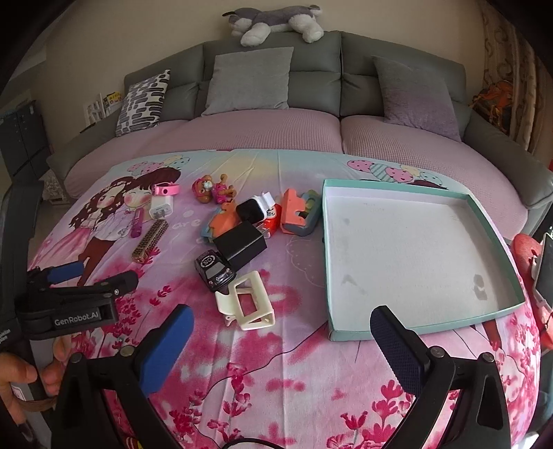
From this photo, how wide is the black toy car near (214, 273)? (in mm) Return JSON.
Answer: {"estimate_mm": 31}
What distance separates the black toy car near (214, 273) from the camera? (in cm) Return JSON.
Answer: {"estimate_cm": 20.1}
